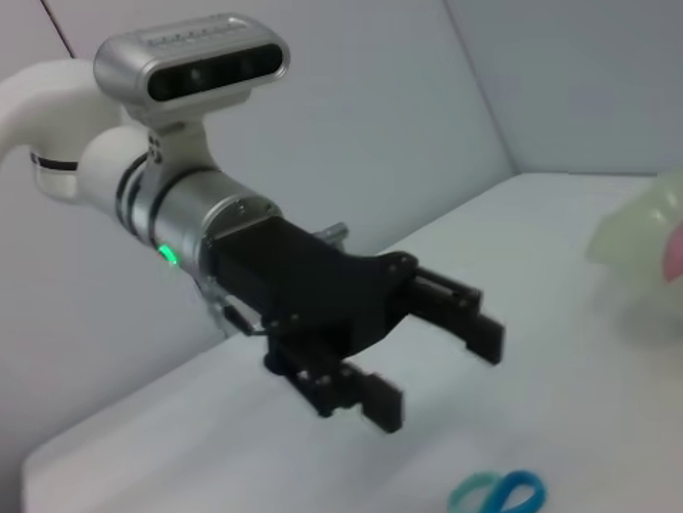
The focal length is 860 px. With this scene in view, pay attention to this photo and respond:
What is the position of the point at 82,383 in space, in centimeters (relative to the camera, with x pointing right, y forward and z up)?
(-25.2, 87.4, -12.4)

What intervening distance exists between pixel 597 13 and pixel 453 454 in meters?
0.429

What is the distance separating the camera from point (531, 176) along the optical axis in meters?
0.959

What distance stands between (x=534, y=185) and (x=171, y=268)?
0.391m

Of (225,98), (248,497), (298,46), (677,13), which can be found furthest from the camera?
(298,46)

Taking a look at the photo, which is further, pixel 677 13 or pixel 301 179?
pixel 301 179

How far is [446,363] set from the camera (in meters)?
0.616

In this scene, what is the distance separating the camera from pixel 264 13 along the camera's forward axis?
891 millimetres

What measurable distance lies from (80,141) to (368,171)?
0.448m

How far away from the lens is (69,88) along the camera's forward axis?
53.4 cm

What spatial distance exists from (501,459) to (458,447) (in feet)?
0.121

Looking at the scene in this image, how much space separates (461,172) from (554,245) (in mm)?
272

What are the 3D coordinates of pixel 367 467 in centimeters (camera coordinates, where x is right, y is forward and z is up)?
(1.6, 53.0, -12.8)

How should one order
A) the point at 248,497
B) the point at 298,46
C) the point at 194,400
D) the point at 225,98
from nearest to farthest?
1. the point at 225,98
2. the point at 248,497
3. the point at 194,400
4. the point at 298,46

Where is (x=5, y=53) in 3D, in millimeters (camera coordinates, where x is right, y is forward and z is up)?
(-306, 817, 186)

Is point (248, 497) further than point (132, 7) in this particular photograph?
No

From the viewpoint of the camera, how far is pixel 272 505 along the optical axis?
541mm

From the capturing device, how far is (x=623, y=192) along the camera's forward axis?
77.5 cm

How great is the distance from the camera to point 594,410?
47.5 cm

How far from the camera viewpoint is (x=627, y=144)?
0.789 metres

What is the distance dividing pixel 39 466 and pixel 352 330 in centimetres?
49.3

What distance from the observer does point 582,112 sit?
0.828m

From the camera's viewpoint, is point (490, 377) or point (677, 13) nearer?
point (490, 377)
